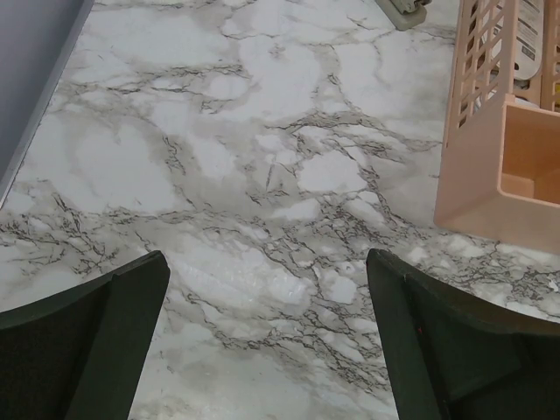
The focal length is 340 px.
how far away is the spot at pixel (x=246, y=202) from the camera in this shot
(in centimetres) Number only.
28.8

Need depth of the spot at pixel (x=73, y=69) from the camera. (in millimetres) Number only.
319

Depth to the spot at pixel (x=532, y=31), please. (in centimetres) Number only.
31.7

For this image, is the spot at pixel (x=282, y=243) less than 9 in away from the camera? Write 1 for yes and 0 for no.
0

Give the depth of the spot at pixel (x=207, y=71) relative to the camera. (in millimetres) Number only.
320

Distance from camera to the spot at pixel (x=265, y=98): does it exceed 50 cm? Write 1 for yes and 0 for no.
0

